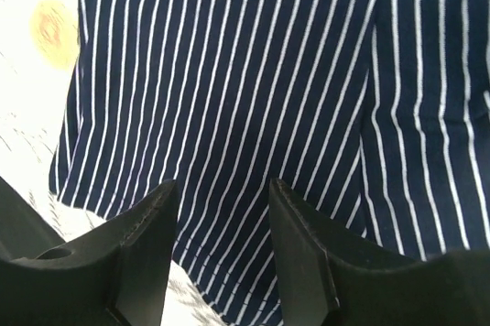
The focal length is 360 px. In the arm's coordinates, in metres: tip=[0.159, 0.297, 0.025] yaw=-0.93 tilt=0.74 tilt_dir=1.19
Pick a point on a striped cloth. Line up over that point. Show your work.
Striped cloth: pixel (334, 56)
Where the gripper would land: (233, 181)
Gap right in the image ≈ 0.039 m
Gap up in the image ≈ 0.054 m
Image right, in the arm's axes = (cos(yaw), sin(yaw)) = (cos(-0.93), sin(-0.93)) = (0.598, -0.802)
Image up, in the arm's axes = (-sin(yaw), cos(yaw)) = (0.802, 0.598)
Move = gap right × image right + gap up × image up = 0.039 × (0.598, -0.802) + 0.054 × (0.802, 0.598) = (0.067, 0.001) m
Goal = tip + move = (0.159, 0.297) + (0.067, 0.001) = (0.226, 0.298) m
Length of the move = √(0.067² + 0.001²) = 0.067 m
Lined up already (within 0.02 m)? 0.067 ≥ 0.02, so no
